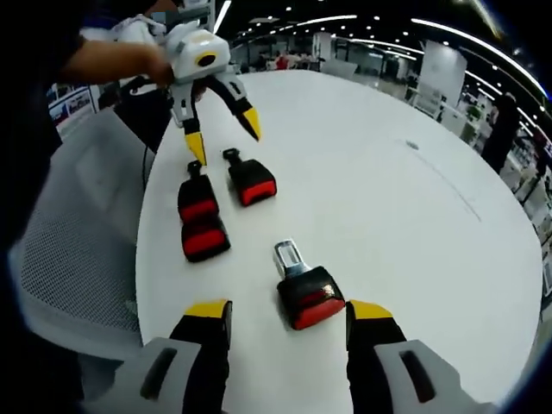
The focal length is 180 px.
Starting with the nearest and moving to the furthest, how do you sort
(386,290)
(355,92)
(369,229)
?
1. (386,290)
2. (369,229)
3. (355,92)

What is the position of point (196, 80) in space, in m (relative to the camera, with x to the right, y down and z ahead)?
(-0.125, -0.195, 0.194)

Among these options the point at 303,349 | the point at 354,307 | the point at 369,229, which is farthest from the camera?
the point at 369,229

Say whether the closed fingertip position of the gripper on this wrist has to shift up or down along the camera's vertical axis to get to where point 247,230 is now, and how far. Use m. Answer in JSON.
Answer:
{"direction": "up", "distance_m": 0.041}

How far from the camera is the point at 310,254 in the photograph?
0.641 ft

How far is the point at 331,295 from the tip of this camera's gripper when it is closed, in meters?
0.04

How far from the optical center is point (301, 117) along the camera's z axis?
0.44 metres

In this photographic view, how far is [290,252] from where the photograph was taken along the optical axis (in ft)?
0.62

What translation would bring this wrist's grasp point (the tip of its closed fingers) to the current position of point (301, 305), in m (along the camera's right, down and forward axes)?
(0.012, 0.013, 0.009)

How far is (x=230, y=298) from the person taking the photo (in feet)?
0.54

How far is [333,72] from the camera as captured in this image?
120.3cm

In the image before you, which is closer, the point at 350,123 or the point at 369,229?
the point at 369,229

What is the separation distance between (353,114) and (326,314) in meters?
0.56

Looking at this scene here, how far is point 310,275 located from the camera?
0.15 m

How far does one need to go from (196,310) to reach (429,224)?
0.30m

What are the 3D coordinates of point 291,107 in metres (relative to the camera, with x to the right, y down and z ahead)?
(0.030, -0.333, 0.506)

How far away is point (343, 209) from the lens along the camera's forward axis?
0.23 meters

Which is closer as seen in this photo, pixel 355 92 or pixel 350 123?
pixel 350 123

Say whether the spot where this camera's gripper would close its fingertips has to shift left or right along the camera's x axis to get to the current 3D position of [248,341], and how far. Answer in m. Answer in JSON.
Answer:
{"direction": "left", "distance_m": 0.034}

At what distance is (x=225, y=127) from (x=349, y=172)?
0.33 meters

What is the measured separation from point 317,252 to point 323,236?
2.2 cm

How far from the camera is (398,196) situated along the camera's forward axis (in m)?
0.25

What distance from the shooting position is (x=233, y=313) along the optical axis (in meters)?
0.15

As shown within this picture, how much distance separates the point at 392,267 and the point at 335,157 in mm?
217

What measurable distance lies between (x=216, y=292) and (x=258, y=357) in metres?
0.08

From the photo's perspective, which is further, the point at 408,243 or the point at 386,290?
the point at 408,243

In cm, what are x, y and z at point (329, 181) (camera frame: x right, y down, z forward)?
(7.3, -4.9, 27.1)
